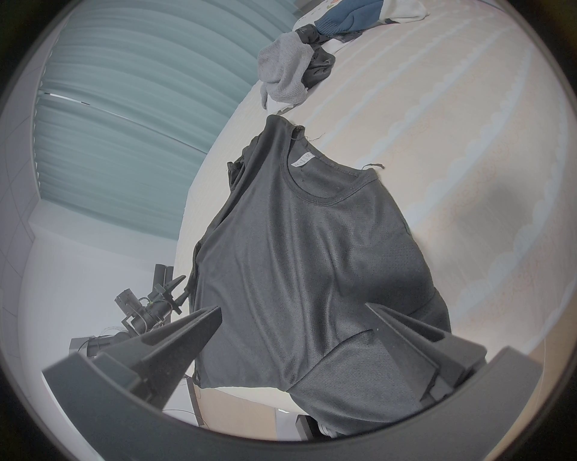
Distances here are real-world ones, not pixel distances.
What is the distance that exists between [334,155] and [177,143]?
1.687m

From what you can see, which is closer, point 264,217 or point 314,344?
point 314,344

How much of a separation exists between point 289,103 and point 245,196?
0.735 ft

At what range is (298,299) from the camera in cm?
16.1

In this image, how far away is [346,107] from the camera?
182mm

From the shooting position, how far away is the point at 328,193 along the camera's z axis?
0.169 meters

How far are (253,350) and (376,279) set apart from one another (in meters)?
0.199

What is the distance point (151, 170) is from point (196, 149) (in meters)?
0.583

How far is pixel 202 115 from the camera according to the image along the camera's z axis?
106.9 cm

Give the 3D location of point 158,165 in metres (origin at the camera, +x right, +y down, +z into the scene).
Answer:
(-1.378, -0.692, 1.272)

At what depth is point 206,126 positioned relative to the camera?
1157mm

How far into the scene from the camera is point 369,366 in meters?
0.092

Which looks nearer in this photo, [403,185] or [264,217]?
[403,185]

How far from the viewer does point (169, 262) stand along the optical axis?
1.999 m

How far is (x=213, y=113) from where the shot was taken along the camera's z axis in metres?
1.089

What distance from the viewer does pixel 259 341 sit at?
0.187 metres

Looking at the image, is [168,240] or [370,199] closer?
[370,199]

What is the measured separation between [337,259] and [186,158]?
1.788m

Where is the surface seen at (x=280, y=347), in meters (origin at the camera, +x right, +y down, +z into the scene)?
(-0.010, 0.141, 0.160)

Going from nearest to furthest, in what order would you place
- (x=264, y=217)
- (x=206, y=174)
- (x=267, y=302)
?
(x=267, y=302), (x=264, y=217), (x=206, y=174)

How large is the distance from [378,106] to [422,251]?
178 millimetres

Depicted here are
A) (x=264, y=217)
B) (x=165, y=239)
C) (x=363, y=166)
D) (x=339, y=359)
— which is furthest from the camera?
(x=165, y=239)

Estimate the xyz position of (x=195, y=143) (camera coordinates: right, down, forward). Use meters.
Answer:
(-0.901, -0.842, 1.247)
